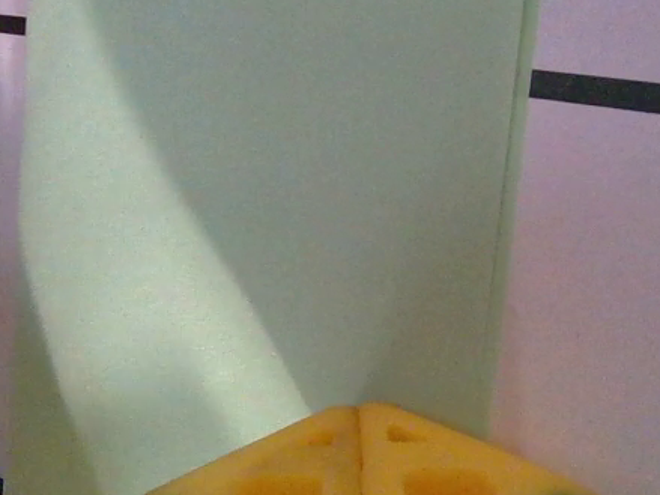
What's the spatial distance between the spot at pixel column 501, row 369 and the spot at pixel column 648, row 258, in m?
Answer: 0.021 m.
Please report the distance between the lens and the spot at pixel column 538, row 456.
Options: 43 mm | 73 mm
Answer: 73 mm
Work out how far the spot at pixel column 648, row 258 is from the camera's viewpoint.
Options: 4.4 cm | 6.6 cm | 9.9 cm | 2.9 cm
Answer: 6.6 cm
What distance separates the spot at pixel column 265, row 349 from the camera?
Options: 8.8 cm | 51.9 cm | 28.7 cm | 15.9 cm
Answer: 8.8 cm
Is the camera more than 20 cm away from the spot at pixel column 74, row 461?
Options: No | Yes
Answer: No
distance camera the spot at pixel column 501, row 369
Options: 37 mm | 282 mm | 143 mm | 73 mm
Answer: 73 mm
